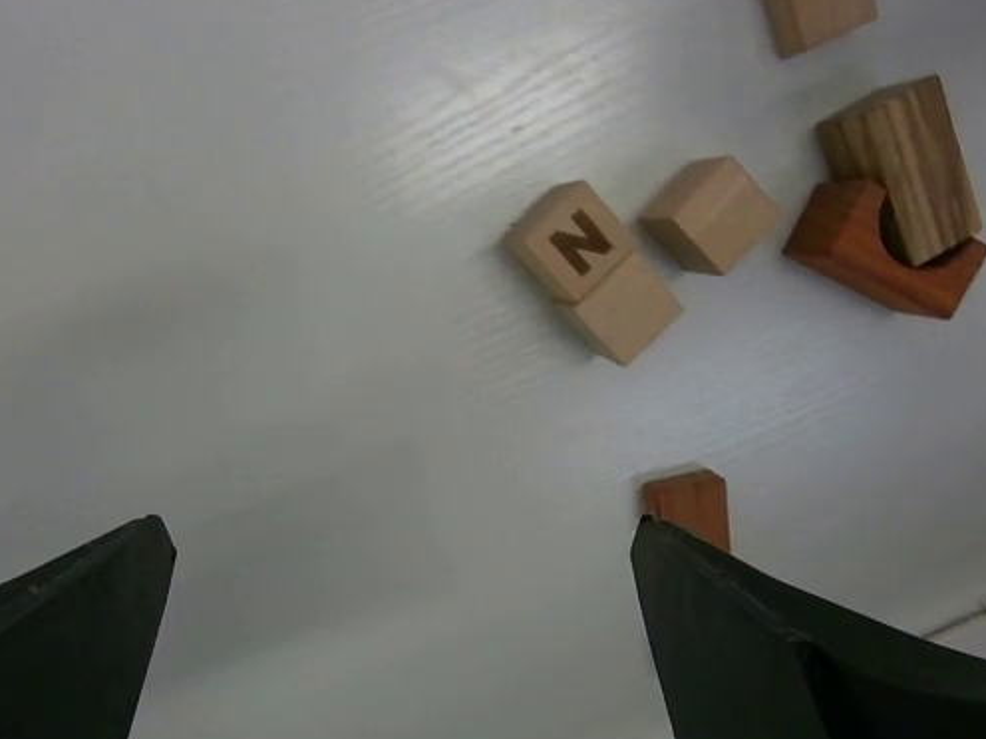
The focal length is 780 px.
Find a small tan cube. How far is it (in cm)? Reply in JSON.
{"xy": [710, 213], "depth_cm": 26.7}
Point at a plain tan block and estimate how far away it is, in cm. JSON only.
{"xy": [625, 312], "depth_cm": 27.2}
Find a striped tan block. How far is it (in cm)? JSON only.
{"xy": [909, 144], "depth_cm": 26.9}
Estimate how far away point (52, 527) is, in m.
0.29
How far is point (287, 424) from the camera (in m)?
0.30
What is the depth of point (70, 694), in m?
0.11
